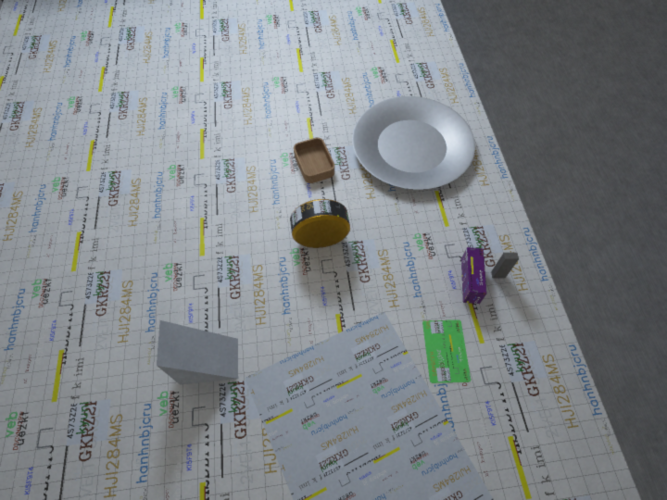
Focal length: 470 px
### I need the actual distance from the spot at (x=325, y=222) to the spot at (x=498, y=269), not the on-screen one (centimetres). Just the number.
25

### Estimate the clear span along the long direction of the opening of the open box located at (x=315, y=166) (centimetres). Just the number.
7

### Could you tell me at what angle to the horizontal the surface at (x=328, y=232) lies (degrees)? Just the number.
90

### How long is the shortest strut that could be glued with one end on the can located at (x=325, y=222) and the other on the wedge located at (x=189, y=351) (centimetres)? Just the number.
16

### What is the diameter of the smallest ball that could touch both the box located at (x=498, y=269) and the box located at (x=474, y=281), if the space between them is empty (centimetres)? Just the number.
2

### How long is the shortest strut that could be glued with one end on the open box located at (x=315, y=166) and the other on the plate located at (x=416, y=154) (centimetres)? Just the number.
4

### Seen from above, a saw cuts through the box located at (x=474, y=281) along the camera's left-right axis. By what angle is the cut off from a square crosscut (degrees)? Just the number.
6

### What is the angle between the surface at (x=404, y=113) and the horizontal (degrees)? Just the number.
20

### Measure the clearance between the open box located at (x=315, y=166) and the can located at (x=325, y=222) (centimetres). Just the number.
9

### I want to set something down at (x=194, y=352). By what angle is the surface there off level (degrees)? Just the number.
51

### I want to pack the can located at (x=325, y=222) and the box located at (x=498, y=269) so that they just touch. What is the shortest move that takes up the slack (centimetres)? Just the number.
21

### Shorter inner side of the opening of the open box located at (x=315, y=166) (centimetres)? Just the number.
5

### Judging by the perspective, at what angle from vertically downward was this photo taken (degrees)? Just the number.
29

